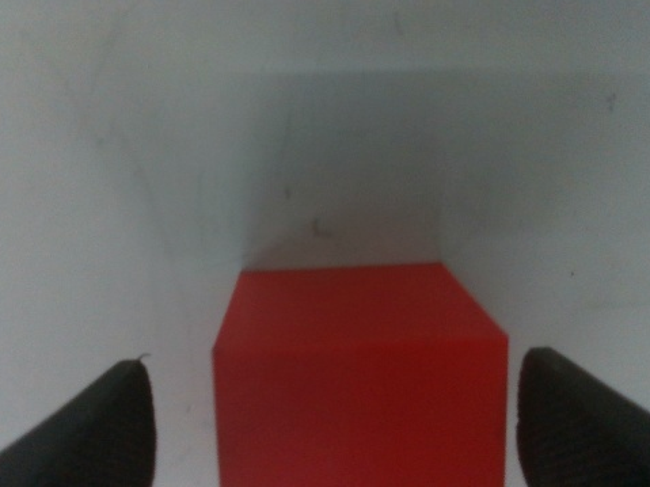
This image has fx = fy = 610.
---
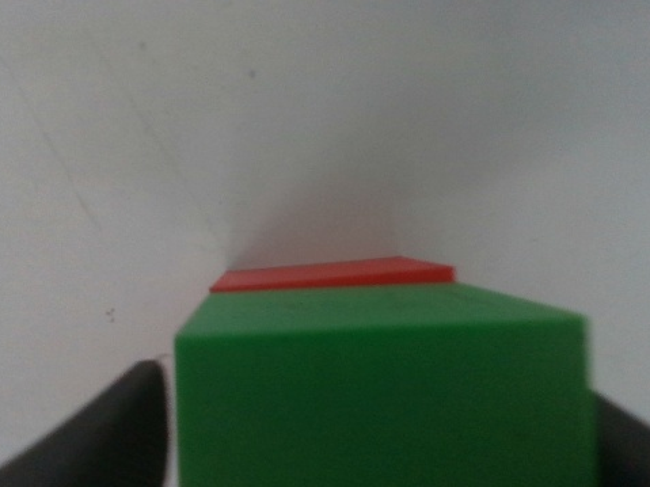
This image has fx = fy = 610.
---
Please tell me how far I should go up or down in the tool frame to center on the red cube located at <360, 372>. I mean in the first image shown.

Up: 1.1 centimeters.

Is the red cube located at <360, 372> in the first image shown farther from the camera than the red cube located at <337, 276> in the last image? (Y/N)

N.

